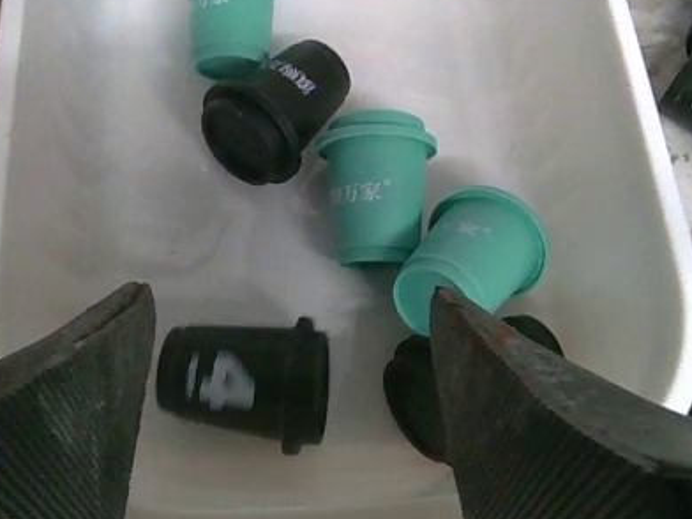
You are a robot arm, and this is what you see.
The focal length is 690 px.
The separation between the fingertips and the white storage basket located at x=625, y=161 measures 10 cm.
